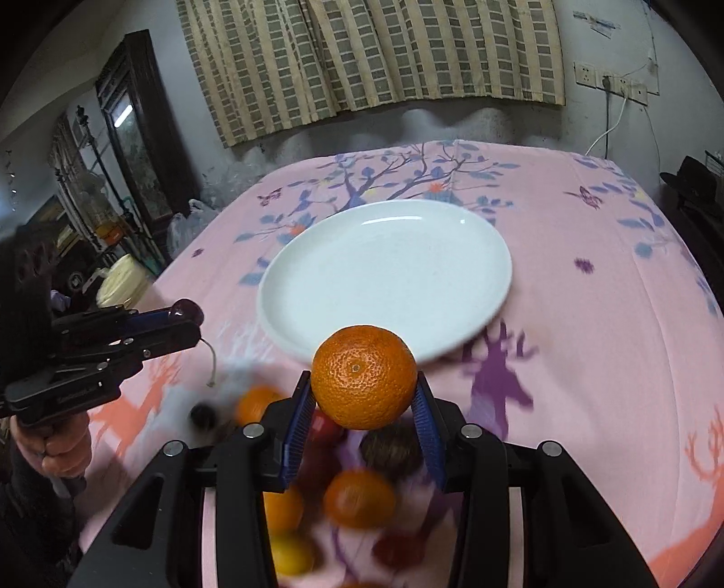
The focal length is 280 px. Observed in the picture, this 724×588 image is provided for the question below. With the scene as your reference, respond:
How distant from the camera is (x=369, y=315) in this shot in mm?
258

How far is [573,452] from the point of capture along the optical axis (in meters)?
0.131

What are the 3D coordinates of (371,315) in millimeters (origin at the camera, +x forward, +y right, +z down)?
(258, 7, 6)

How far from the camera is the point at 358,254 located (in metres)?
0.332

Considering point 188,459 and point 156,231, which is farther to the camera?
point 156,231

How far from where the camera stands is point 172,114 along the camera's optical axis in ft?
3.283

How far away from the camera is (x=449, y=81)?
0.646 meters

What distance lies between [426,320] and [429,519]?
16.2 cm

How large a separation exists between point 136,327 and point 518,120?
1.134 meters

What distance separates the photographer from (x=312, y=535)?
142 millimetres

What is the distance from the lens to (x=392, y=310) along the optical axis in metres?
0.255

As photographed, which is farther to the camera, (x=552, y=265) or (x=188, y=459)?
(x=552, y=265)

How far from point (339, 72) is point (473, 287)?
2.811ft

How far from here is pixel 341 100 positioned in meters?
0.777

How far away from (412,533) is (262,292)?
0.836 feet

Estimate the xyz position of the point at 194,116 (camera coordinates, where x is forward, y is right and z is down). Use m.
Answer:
(1.018, -0.904, -1.024)

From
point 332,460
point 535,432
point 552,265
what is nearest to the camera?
point 535,432
